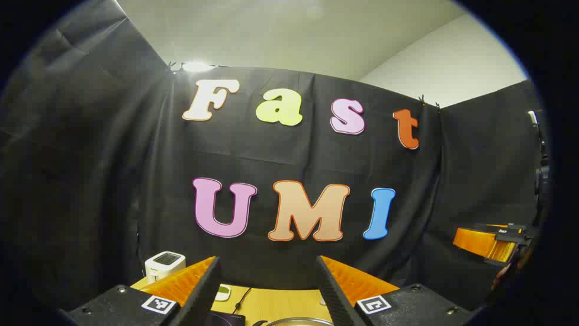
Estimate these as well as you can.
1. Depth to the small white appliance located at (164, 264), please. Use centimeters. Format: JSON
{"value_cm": 52.4}
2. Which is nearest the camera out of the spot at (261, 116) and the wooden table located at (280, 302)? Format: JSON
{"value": "wooden table located at (280, 302)"}
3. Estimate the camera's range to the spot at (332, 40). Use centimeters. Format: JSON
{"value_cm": 257.0}
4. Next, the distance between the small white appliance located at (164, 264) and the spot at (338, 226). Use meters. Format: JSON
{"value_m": 0.784}
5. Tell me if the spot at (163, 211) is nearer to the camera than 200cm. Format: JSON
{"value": true}
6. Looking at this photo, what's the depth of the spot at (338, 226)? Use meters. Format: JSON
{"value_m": 0.803}
